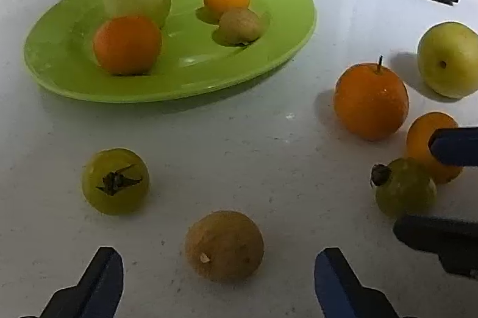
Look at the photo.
With the camera looking straight north, which compass direction, east or west, leads from the green apple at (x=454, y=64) toward the small brownish round fruit at (x=224, y=245)?
west
Which way do you tap the small brownish round fruit at (x=224, y=245), left or right in this view, to close the gap between it and the green apple?
right
Suppose you list the objects from nearest to farthest relative to the camera. Is the small orange at (x=125, y=42) listed later than the small brownish round fruit at (x=224, y=245)?
yes
If you crop this photo a little at a time from the top edge, which of the green apple or the small brownish round fruit at (x=224, y=245) gets cut off first?
the green apple
When a scanner sweeps this picture from top to bottom, does it reach the small brownish round fruit at (x=224, y=245) later than the small orange at (x=125, y=42)?
yes
